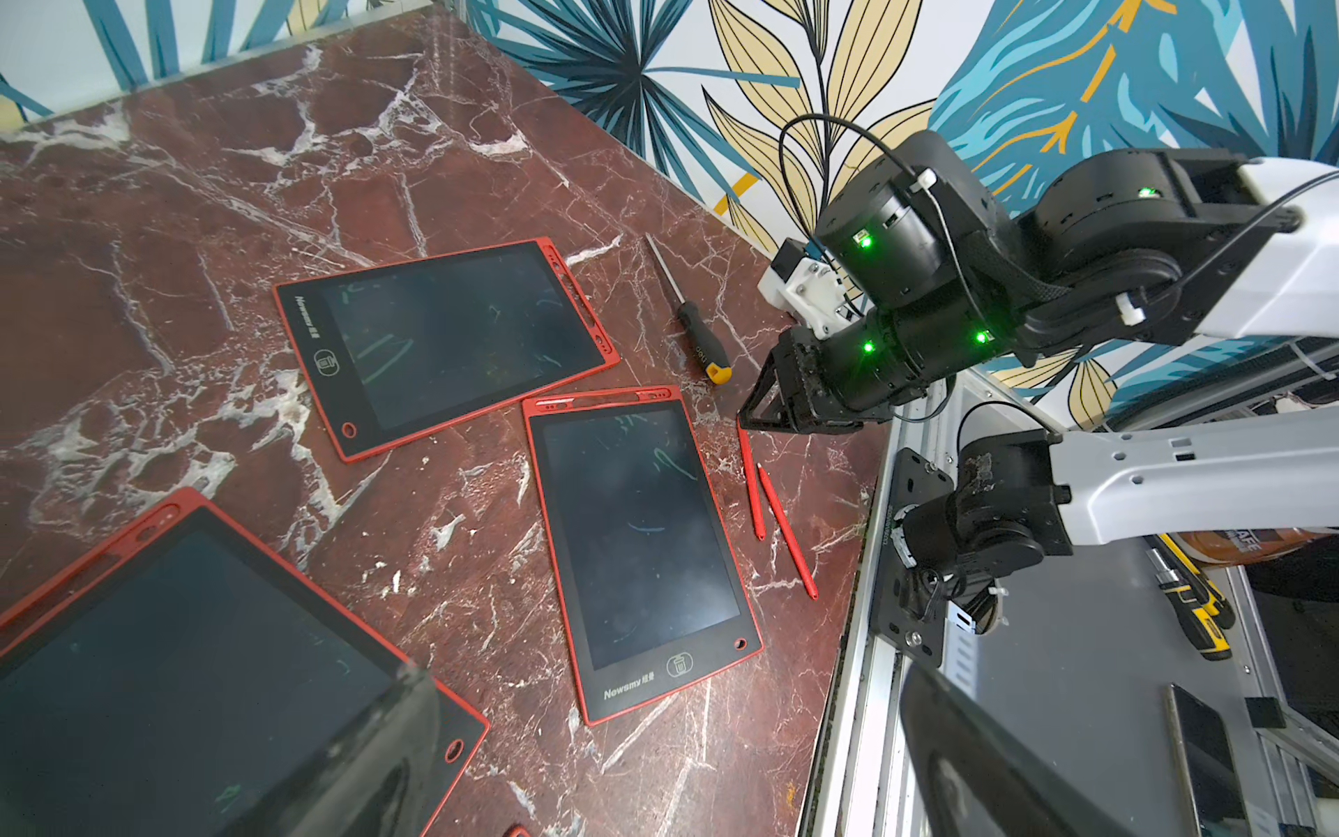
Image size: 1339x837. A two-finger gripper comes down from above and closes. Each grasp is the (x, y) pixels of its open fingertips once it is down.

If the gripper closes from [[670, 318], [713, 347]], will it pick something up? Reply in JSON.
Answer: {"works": false, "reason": "finger_hits_object"}

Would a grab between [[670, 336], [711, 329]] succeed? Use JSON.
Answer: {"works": true}

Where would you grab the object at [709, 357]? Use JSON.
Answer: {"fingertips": [[664, 336], [706, 306]]}

